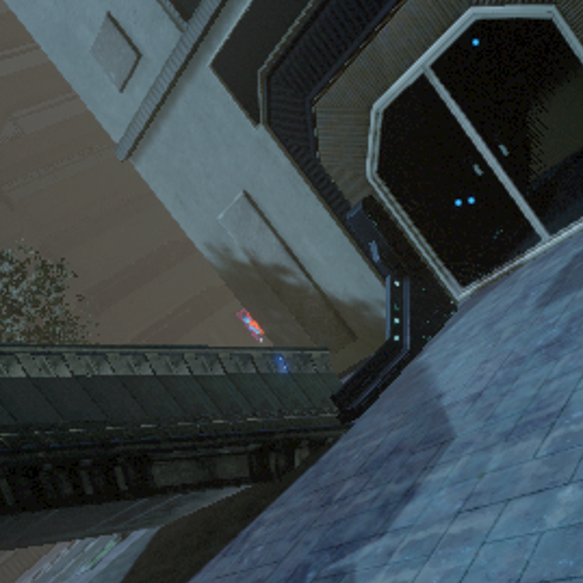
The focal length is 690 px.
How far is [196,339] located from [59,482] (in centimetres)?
2616

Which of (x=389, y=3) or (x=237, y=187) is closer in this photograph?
(x=389, y=3)

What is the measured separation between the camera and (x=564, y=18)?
928 cm

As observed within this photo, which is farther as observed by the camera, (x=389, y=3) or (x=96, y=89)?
(x=96, y=89)

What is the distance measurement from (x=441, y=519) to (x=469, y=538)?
1.69ft

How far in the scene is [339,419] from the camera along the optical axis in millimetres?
9219

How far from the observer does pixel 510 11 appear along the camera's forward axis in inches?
377

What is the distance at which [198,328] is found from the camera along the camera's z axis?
33.4m

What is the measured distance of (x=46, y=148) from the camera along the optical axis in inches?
1310

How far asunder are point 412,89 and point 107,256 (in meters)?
23.9

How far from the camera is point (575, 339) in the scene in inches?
239

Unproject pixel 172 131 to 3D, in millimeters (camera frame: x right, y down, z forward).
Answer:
(-2269, -2853, 13701)

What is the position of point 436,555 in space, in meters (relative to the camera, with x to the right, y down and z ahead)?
(0.88, 1.62, 4.05)

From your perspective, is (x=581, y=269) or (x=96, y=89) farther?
(x=96, y=89)

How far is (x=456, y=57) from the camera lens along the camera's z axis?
33.8ft

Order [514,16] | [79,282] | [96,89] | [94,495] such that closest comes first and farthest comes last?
[94,495], [514,16], [96,89], [79,282]

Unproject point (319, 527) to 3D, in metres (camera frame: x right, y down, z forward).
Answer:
(0.25, 2.15, 5.99)

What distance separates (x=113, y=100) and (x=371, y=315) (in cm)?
653

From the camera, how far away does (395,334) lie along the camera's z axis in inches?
405

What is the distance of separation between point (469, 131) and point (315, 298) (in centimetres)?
422

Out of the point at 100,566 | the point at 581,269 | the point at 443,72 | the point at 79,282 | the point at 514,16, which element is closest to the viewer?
the point at 581,269

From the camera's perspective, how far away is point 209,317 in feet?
117

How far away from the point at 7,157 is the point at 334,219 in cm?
2398
